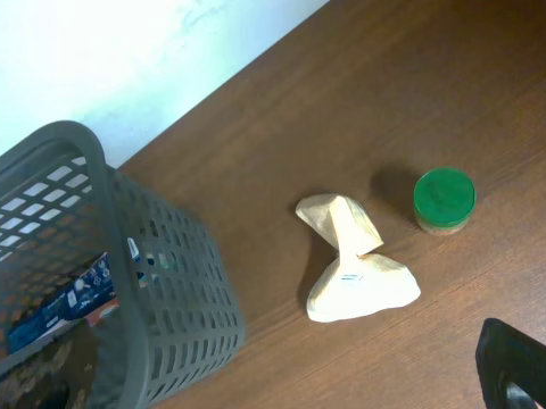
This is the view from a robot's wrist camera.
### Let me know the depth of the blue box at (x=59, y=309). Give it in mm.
552

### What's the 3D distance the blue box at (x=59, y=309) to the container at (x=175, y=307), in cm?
29.2

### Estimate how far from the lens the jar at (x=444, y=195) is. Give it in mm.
404

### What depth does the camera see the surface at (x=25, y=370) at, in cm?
7.3

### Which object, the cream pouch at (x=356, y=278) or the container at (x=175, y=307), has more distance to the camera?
cream pouch

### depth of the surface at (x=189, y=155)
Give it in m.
0.663

